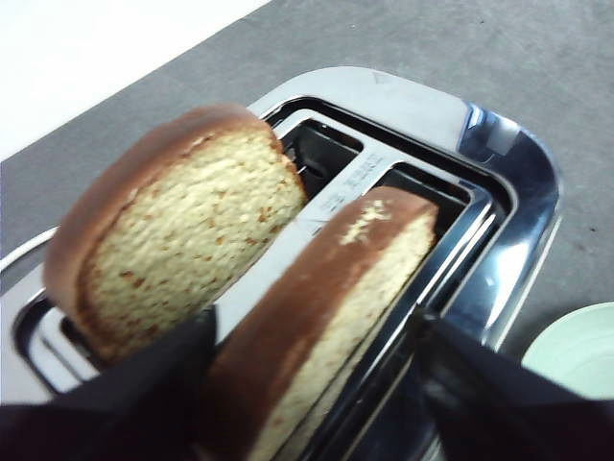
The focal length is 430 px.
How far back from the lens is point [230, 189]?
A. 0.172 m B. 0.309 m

A

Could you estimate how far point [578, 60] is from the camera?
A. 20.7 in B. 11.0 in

A

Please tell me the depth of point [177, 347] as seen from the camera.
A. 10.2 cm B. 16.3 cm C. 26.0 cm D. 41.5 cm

A

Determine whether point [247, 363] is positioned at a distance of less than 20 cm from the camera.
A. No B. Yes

B

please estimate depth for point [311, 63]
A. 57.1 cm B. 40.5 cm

A

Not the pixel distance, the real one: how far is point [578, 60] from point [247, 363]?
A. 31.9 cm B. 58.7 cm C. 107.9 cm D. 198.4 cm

B

